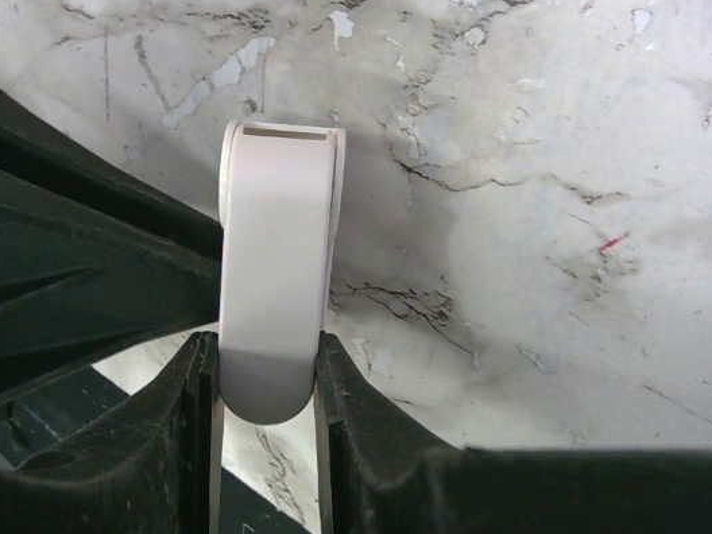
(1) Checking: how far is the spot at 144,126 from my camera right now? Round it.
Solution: 8 inches
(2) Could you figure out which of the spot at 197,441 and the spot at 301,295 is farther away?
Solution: the spot at 301,295
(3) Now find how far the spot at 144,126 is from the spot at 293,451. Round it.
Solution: 5 inches
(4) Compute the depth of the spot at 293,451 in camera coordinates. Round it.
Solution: 8 inches
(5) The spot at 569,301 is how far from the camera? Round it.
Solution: 6 inches
